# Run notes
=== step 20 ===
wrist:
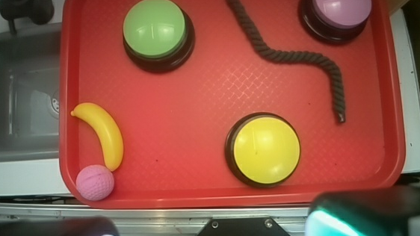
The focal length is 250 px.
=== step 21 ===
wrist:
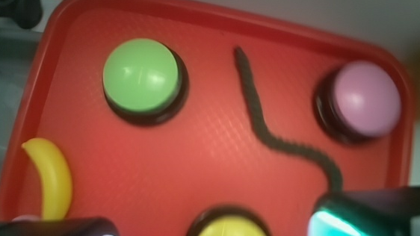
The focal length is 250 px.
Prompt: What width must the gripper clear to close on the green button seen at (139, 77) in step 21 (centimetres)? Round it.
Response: approximately 7 cm

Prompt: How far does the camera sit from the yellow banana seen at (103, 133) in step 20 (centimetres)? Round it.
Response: approximately 28 cm

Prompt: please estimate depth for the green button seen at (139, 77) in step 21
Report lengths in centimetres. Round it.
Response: approximately 23 cm

